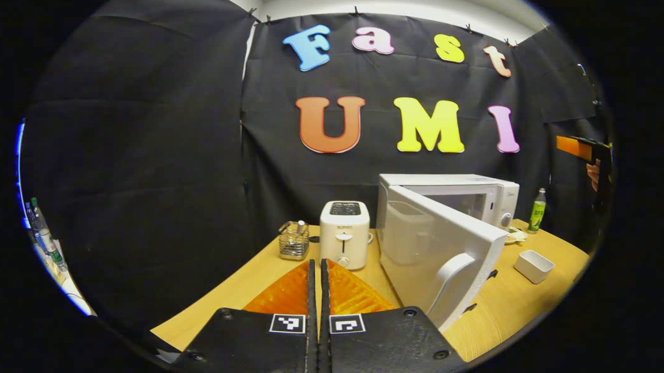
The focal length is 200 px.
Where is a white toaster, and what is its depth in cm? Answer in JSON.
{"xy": [345, 239], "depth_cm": 44.1}
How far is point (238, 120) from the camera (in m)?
0.829
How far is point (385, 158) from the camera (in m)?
0.843
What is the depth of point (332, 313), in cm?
7.4
